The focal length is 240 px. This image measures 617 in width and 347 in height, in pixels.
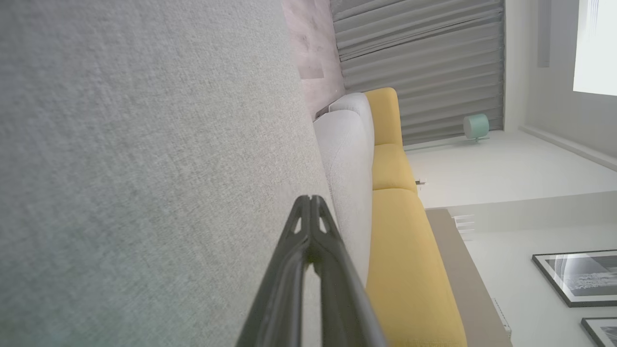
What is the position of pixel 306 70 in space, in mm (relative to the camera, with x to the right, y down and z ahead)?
(-12, -828, 1697)

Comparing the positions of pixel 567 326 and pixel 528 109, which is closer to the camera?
pixel 567 326

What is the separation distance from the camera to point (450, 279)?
49.73 inches

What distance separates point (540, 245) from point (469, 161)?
3.854 ft

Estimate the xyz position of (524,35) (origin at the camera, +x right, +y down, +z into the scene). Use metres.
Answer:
(2.629, -1.825, 2.714)

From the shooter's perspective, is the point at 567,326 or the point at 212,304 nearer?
the point at 212,304

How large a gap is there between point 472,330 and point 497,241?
3.608ft

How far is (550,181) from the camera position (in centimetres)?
185.4

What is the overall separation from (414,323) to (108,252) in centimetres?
93.4

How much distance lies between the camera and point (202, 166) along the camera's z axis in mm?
143

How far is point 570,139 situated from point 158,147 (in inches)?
142.97

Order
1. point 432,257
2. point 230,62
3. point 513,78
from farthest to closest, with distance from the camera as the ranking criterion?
point 513,78, point 432,257, point 230,62

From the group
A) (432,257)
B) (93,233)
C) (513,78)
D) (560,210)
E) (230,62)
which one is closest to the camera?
(93,233)

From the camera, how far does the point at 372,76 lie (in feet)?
10.841

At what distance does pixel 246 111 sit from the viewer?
0.190m

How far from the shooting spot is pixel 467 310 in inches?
42.52

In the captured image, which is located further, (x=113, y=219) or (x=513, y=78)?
(x=513, y=78)

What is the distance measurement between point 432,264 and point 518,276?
94.6 cm

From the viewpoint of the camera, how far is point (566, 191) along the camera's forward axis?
1.681 meters

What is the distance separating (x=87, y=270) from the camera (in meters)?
0.088

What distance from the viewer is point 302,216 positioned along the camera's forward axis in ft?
0.295

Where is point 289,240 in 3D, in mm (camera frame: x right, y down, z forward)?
(-6, 18, 78)
